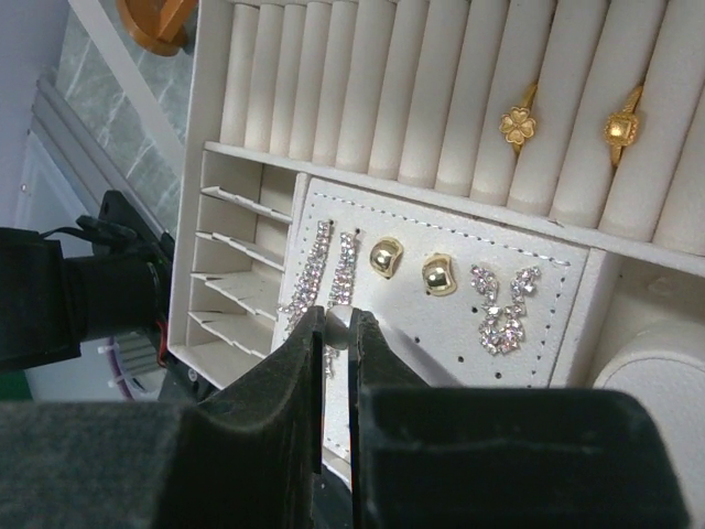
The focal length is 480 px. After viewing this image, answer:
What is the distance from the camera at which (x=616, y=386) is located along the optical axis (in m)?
0.112

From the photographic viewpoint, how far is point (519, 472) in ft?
0.100

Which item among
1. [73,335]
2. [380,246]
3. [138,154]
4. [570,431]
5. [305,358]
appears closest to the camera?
[570,431]

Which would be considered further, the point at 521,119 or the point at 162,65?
the point at 162,65

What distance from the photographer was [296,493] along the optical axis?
0.064 meters

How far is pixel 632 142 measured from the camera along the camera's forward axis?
11.9 centimetres

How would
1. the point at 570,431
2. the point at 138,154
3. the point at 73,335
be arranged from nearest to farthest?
the point at 570,431 → the point at 73,335 → the point at 138,154

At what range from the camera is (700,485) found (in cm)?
10.3

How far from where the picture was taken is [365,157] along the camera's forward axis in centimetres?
17.2

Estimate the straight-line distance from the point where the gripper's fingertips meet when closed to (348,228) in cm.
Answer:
3.7

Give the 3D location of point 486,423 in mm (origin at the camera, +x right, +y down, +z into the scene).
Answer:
(9, 11, 33)

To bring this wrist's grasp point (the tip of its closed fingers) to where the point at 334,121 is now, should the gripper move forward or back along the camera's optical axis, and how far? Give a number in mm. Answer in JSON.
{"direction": "forward", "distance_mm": 30}

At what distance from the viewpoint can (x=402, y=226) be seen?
15.7 cm

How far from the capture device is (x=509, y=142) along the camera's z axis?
0.455 ft

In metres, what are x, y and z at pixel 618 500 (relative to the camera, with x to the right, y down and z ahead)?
(0.017, 0.015, 0.029)

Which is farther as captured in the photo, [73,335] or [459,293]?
[73,335]

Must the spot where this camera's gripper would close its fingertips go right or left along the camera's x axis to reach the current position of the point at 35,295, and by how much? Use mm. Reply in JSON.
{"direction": "left", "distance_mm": 187}

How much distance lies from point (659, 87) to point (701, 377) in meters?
0.070

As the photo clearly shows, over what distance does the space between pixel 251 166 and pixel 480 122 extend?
11.4 cm

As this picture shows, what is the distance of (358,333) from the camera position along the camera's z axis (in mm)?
121

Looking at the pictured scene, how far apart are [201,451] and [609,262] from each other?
0.379 feet

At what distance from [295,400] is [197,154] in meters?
0.164

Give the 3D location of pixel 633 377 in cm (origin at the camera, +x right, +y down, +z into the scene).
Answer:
(6.6, 2.6, 10.9)

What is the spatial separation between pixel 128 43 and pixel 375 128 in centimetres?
33.2

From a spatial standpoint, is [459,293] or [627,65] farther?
[459,293]

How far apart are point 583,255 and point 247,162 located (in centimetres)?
15.1

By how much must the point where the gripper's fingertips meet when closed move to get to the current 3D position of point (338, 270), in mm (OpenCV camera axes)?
(-2, -16, 22)
